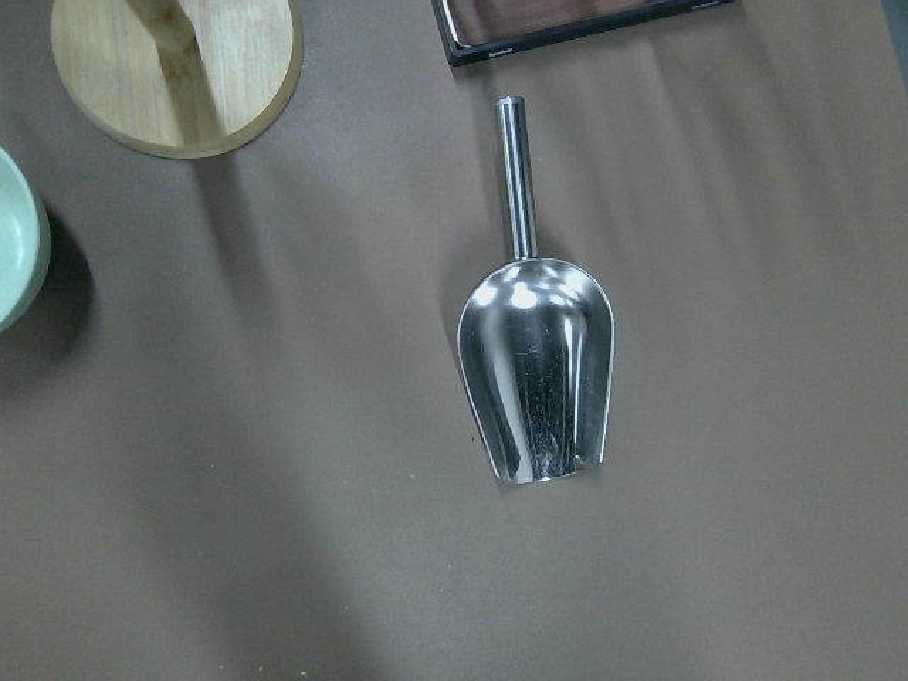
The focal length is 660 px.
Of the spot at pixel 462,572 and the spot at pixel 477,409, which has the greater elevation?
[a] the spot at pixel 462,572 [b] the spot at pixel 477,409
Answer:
[b] the spot at pixel 477,409
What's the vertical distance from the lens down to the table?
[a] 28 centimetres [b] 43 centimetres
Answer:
[b] 43 centimetres
